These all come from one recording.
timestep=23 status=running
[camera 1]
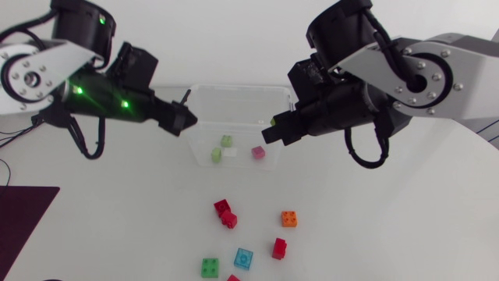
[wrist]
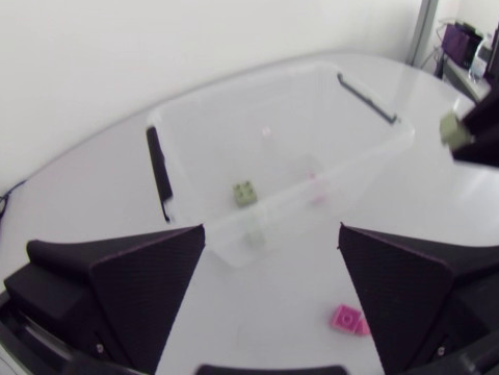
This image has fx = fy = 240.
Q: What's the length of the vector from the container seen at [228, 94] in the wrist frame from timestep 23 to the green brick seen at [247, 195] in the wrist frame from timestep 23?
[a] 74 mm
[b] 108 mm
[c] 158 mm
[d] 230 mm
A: c
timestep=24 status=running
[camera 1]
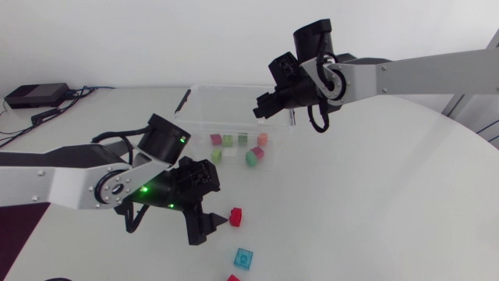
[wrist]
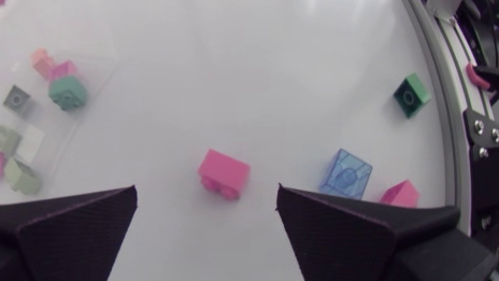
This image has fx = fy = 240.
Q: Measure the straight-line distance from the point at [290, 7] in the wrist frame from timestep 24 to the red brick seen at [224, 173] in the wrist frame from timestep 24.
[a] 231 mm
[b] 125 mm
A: a
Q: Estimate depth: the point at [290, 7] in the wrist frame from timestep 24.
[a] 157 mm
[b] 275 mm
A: b
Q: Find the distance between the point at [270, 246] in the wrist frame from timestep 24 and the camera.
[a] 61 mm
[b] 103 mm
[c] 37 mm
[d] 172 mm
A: d
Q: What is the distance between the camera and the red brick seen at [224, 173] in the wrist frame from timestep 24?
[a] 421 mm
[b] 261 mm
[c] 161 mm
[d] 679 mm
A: c
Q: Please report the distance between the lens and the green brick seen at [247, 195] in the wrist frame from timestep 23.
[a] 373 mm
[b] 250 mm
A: a
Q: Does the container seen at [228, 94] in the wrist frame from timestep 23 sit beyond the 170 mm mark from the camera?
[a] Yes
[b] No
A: a
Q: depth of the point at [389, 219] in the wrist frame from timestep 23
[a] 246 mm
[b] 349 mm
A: b
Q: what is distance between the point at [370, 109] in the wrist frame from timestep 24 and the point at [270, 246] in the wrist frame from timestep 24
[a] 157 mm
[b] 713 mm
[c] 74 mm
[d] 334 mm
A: a
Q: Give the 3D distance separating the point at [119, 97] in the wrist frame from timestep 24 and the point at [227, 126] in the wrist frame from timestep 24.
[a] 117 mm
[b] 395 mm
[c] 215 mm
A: a
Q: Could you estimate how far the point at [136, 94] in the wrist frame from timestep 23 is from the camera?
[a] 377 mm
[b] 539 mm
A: b
